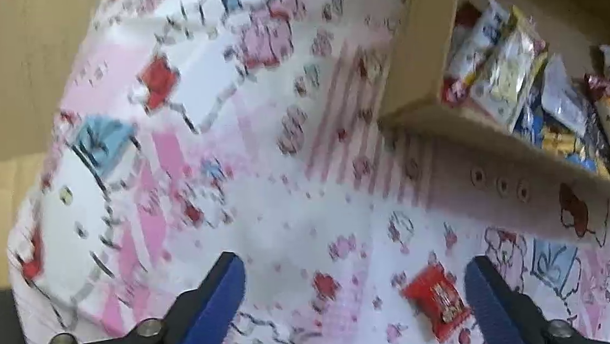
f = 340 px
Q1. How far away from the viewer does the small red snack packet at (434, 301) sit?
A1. The small red snack packet at (434, 301) sits about 18.3 centimeters away.

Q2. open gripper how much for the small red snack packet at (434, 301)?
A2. Roughly 2.4 centimeters.

